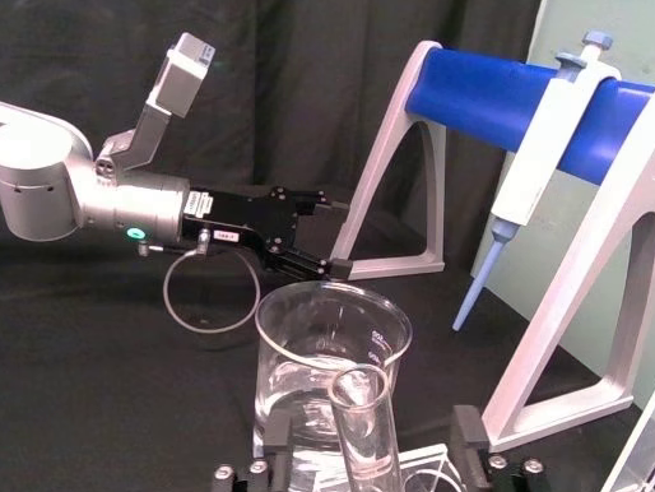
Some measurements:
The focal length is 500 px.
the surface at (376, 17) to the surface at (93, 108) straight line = 47.6 centimetres.
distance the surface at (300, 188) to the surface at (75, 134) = 53.4 centimetres.
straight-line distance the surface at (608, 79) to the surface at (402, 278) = 34.6 centimetres.
